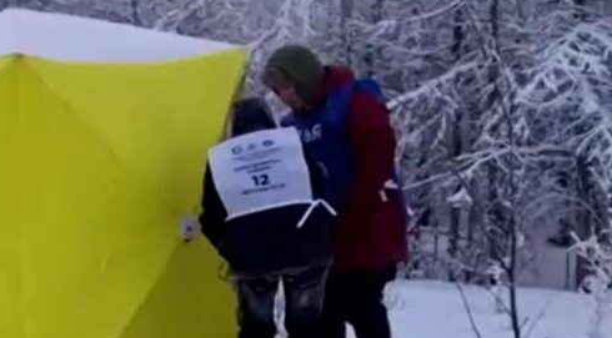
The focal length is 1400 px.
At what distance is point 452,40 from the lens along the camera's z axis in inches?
693

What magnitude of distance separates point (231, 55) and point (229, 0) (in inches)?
462

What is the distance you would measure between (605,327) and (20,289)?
14.0 ft

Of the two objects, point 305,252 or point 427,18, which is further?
point 427,18

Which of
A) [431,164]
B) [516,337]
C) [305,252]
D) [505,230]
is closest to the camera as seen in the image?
[305,252]

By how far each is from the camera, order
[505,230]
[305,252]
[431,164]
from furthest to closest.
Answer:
[431,164] → [505,230] → [305,252]

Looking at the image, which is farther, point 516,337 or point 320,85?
point 516,337

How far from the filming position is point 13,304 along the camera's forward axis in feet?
18.9

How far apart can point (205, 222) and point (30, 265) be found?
744 mm

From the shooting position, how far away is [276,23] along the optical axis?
1705cm

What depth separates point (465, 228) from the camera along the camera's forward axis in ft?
63.0

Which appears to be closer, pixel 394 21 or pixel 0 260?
pixel 0 260

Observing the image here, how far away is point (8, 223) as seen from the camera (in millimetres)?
5761

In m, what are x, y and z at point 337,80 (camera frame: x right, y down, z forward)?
(0.13, -0.37, 5.88)

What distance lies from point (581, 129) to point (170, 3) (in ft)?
19.7

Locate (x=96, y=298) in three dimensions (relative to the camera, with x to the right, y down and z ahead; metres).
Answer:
(-0.89, 0.55, 5.93)

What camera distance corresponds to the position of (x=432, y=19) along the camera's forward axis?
17.3m

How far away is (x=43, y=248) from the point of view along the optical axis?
575cm

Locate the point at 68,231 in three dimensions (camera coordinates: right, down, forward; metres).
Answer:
(-1.00, 0.26, 5.82)

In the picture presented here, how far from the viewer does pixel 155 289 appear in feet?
20.2

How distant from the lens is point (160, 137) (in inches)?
246

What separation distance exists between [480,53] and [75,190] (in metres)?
11.0

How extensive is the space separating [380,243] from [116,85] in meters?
1.34
